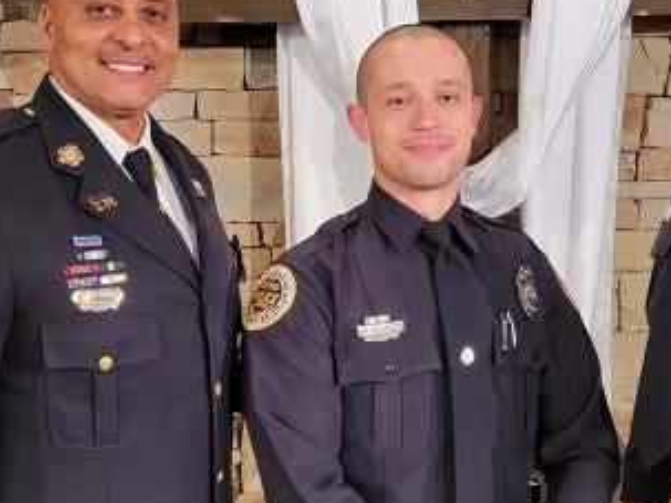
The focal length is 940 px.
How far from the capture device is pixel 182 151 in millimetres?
2065

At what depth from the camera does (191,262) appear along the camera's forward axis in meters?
1.82

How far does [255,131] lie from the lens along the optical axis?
138 inches

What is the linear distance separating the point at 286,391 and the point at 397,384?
0.67 feet

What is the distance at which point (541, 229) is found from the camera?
11.0 ft

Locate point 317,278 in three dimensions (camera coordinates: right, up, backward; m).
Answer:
(-0.03, -0.05, -1.78)

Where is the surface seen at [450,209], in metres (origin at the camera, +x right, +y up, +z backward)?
(0.23, 0.08, -1.84)

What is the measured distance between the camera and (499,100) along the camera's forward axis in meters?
3.42

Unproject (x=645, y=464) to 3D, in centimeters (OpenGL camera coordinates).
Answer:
(65, -45, -190)

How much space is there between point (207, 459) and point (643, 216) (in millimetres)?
2221

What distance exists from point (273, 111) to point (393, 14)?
602mm

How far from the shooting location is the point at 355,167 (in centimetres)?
336

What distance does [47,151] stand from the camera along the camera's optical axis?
5.76ft

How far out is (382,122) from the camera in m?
1.79

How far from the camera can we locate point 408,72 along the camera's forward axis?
1.76 metres

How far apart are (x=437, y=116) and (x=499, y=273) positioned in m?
0.35

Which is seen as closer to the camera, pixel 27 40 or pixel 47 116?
pixel 47 116

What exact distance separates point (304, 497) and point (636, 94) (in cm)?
231

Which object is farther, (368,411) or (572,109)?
(572,109)

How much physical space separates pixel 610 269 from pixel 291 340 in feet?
6.47

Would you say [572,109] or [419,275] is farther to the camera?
[572,109]
